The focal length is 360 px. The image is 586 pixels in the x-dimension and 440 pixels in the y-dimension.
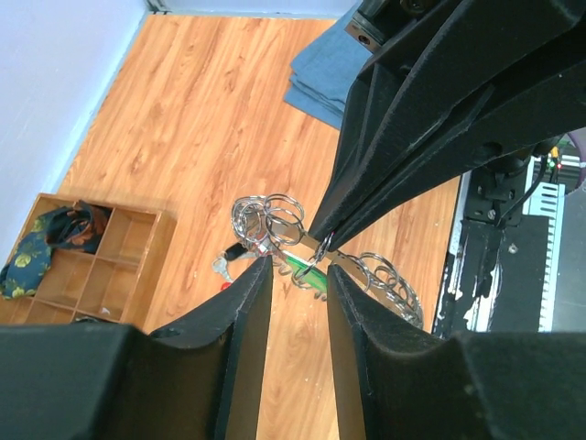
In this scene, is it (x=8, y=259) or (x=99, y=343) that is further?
(x=8, y=259)

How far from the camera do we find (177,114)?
681 mm

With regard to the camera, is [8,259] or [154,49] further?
[154,49]

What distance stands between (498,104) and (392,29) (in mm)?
72

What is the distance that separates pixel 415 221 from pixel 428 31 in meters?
0.416

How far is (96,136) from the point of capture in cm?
71.2

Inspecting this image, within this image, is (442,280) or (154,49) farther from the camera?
(154,49)

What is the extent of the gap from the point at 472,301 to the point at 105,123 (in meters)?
0.732

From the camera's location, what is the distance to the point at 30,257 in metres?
0.554

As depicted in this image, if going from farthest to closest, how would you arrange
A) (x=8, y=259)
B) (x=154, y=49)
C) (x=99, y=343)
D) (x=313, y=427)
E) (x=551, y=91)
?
(x=154, y=49) > (x=8, y=259) > (x=313, y=427) > (x=551, y=91) > (x=99, y=343)

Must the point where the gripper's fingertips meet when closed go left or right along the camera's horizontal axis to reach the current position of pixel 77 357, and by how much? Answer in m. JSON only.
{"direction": "left", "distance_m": 0.020}

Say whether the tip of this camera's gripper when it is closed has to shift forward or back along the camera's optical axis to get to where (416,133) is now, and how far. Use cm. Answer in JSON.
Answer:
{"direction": "back", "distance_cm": 3.0}

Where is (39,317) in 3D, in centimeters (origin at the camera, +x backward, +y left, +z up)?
(-56.3, 41.3, -15.0)

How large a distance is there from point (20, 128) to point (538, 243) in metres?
0.847

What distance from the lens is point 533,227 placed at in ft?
1.538

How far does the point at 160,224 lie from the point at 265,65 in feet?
1.162

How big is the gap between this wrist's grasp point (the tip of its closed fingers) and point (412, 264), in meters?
0.377

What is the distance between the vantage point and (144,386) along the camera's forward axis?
3.8 cm

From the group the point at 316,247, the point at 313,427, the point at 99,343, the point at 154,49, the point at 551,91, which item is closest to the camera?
the point at 99,343

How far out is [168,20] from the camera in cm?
78.1

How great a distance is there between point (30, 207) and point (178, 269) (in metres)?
0.347

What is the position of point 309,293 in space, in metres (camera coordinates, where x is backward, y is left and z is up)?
(-0.508, -0.016, -0.100)

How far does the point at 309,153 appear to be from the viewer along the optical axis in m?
0.586

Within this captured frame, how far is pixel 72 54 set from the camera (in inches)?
27.11

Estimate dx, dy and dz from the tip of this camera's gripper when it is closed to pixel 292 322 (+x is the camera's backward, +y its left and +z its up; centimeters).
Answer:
(-35.1, 0.8, -12.0)

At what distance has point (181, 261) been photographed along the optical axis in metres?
0.572

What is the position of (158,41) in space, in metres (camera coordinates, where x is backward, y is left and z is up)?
(-0.764, 0.302, 0.391)
